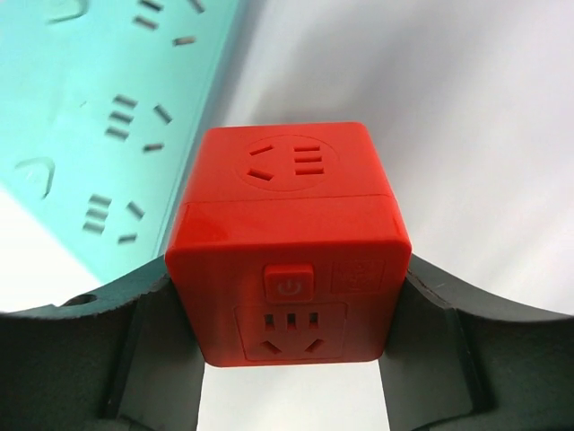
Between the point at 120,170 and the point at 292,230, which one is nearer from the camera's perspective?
the point at 292,230

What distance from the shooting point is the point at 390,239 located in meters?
0.08

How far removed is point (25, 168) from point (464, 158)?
0.21 metres

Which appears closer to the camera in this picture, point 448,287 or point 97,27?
point 448,287

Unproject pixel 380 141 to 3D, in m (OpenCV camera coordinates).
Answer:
(0.042, -0.036, 0.164)

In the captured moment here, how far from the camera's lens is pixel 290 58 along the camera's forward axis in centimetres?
15.6

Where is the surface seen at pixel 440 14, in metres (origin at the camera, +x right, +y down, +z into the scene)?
(0.064, -0.086, 0.148)

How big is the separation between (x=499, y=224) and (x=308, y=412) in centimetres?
15.1

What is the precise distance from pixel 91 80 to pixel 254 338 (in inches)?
5.39

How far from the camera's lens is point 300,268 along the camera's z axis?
0.09m

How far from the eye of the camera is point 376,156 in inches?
4.15

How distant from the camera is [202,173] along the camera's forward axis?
10.0cm

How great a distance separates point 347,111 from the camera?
0.16 m

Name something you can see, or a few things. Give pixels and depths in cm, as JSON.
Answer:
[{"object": "red socket cube", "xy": [287, 242], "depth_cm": 8.2}]

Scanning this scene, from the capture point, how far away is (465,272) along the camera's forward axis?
7.05 inches

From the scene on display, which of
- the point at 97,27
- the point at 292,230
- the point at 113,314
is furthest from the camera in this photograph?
the point at 97,27

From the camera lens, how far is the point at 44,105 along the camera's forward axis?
16.2 centimetres

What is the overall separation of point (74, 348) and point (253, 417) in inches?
7.55
